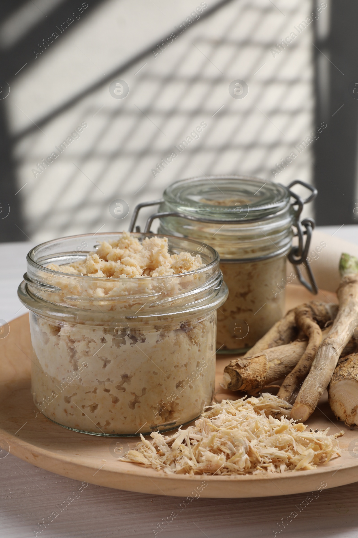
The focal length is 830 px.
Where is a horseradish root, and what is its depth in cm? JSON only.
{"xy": [314, 335], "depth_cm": 41.9}
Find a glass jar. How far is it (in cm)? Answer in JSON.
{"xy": [121, 341], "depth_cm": 34.7}
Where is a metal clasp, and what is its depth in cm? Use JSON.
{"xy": [302, 247], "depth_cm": 47.3}
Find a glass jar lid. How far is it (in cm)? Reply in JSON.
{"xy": [227, 198], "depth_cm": 45.9}
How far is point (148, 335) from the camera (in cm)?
34.9
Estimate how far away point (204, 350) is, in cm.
37.1
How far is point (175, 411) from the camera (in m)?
0.36
